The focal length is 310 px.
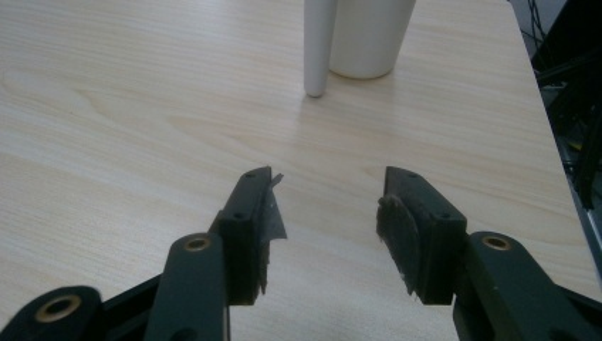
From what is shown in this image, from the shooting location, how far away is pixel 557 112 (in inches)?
44.08

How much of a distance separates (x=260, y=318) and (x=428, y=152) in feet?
0.509

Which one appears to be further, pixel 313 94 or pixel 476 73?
pixel 476 73

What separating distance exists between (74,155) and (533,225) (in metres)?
0.295

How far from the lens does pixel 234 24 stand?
321mm

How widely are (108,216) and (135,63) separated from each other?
6.26 inches

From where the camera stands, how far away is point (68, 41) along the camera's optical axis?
0.290 metres

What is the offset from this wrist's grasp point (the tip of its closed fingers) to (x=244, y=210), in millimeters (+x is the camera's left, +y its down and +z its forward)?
(23, 2, -36)

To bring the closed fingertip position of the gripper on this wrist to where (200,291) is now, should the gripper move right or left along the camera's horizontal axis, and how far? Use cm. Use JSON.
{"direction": "left", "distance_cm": 2.7}

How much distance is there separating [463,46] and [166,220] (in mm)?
317

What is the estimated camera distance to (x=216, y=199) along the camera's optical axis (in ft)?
0.616

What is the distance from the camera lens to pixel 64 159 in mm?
202

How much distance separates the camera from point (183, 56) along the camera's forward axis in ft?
0.927

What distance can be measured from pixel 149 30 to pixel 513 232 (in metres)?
0.354

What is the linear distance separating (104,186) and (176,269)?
0.161 m

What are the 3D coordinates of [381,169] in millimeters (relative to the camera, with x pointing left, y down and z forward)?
(-54, -1, 207)

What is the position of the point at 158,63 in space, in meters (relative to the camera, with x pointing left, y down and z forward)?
(0.127, -0.097, 0.274)

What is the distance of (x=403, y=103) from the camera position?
251 millimetres

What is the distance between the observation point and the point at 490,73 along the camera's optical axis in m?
0.282

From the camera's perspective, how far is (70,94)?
243 mm

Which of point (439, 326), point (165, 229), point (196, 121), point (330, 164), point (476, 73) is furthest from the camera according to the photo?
point (476, 73)

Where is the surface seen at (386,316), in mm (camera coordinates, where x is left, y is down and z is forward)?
(-42, 70, 149)

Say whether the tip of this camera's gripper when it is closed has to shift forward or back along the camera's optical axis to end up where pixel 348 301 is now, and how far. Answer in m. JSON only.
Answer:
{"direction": "forward", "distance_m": 0.041}

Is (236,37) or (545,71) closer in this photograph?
(236,37)

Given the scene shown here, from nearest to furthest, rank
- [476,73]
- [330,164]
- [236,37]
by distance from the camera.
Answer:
1. [330,164]
2. [476,73]
3. [236,37]

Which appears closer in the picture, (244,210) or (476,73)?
(244,210)

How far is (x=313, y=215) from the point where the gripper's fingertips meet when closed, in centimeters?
7.3
